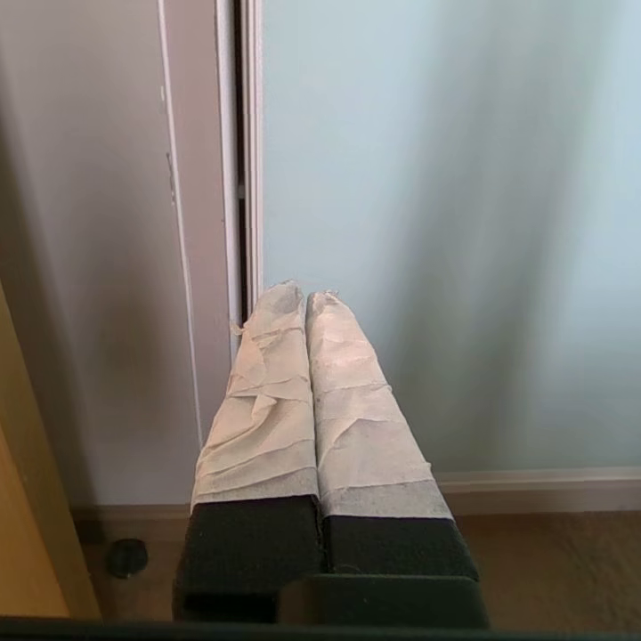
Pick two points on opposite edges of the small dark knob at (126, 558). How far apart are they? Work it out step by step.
True size ≈ 6.6 cm
Edges: (103, 558), (149, 558)
Apparent size = 149 - 103 = 46 px
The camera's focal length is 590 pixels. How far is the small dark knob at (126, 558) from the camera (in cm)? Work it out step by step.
Depth = focal length · true size / apparent size = 590 · 6.6 / 46 = 84.7 cm
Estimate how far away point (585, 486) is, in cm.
86.8
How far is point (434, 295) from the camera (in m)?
0.698
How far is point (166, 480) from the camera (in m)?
0.805
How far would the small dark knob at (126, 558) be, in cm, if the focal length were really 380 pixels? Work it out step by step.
Depth = focal length · true size / apparent size = 380 · 6.6 / 46 = 54.5 cm
